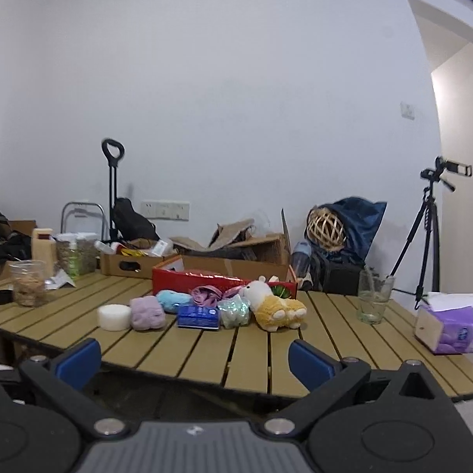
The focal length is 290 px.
- Can you tell how far the red box near (195, 278) is from the camera in millimeters?
- 635 mm
- Q: distance between the white round sponge near (115, 316) and the slatted wooden table near (234, 362) in millimeters?
- 213 mm
- Give me the depth of the blue tissue pack near (198, 315). Report lengths in millimeters.
- 509 mm
- Grasp planning: width of the pale green bag near (234, 311) in millimeters?
- 56 mm
- Compare the depth of the slatted wooden table near (234, 362) and the light blue plush near (173, 299); which is closer to the camera?
- the slatted wooden table
- Report the point-to-point distance between the lilac fluffy cloth near (149, 312) and the blue tissue pack near (198, 315). Report lengths in millimeters.
- 89 mm
